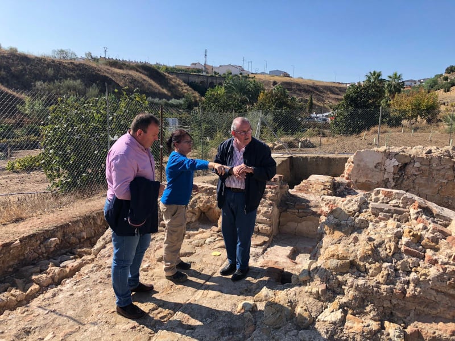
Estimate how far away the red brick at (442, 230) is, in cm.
262.3
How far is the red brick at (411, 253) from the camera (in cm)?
254.5
